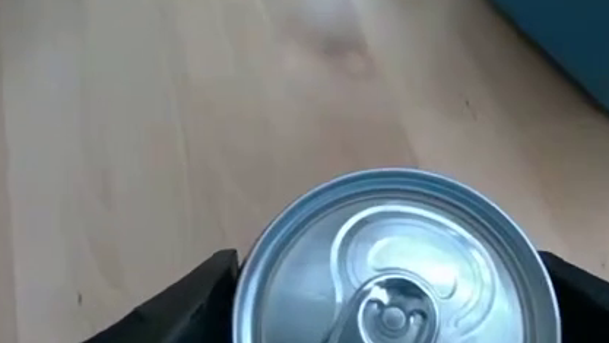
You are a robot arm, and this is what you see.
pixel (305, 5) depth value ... 25.6cm
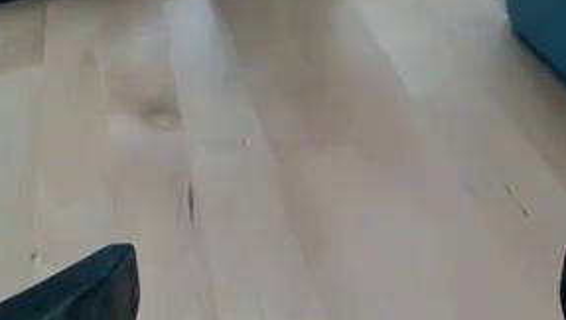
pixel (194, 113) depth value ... 41.6cm
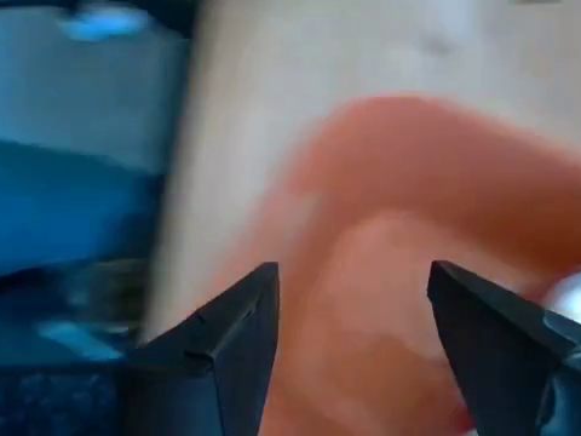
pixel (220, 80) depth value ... 36.3cm
